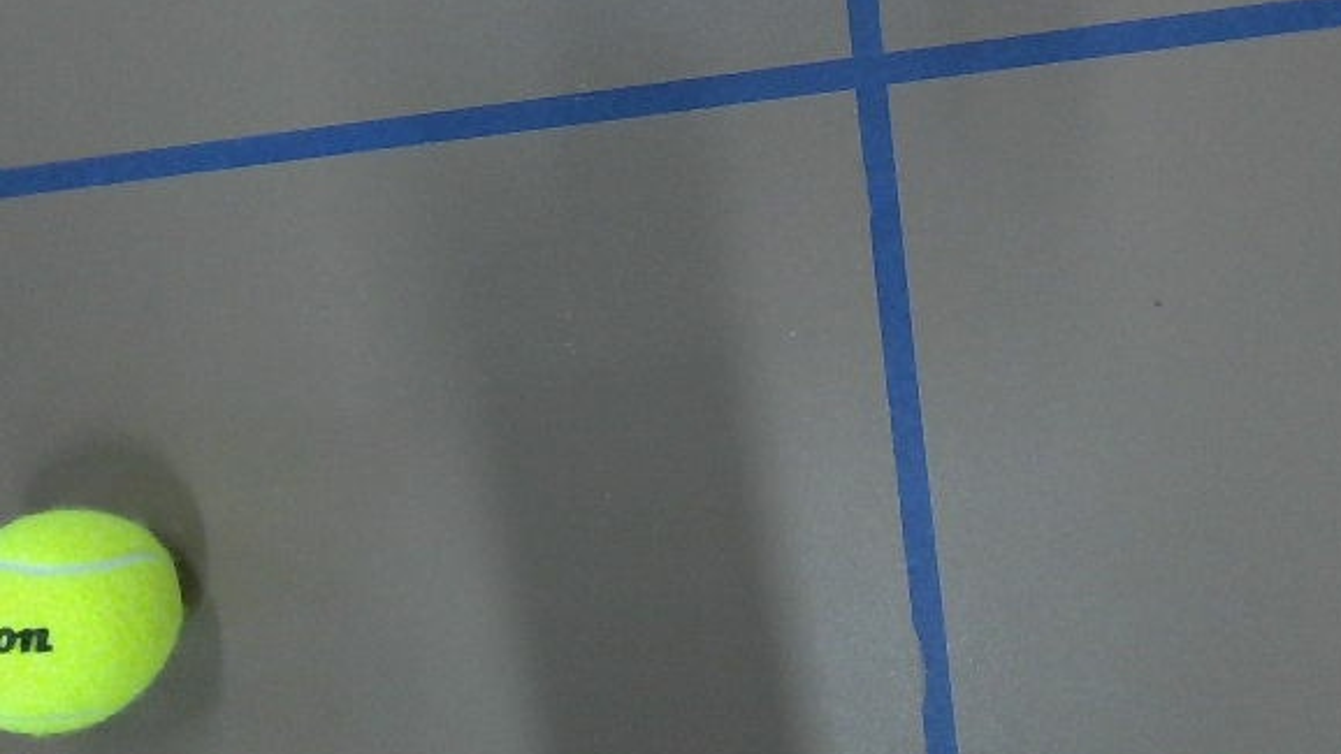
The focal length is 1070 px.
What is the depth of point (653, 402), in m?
0.356
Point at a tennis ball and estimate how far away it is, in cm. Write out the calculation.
Pixel: (89, 583)
Edge pixels: (91, 511), (91, 725)
Size in pixels = 725 - 511 = 214 px
Physical size ≈ 6.5 cm
Distance = focal length * physical size / size in pixels = 1070 * 6.5 / 214 = 32.5 cm
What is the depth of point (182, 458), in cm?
37.3
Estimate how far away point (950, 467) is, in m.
0.347
